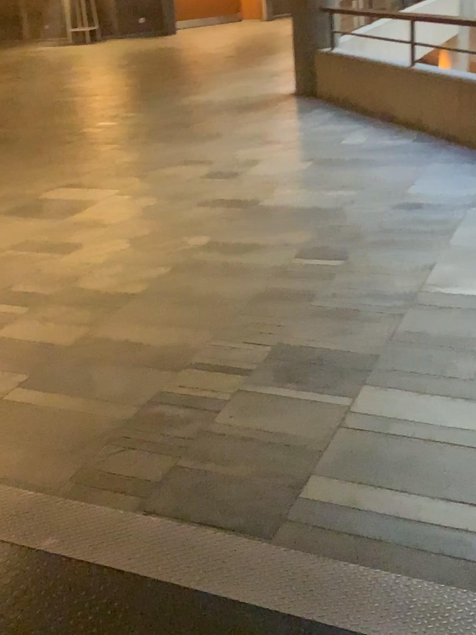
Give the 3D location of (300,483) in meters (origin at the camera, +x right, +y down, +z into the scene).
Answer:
(0.20, 0.53, 2.76)

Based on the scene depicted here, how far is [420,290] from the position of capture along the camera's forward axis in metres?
4.09

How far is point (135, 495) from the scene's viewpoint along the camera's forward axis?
2.75 metres

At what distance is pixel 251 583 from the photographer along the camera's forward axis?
7.62 ft

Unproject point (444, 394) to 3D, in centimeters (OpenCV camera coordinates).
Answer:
(77, 28, 319)

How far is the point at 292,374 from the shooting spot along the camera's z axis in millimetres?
3429

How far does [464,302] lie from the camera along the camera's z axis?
3.91 metres

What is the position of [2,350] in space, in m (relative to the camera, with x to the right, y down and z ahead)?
(-1.06, 0.15, 3.85)

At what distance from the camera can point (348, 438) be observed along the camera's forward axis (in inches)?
117

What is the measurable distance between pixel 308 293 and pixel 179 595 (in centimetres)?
213

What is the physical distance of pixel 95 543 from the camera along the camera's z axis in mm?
2524

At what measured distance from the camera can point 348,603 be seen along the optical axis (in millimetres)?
2223

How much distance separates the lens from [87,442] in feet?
10.1
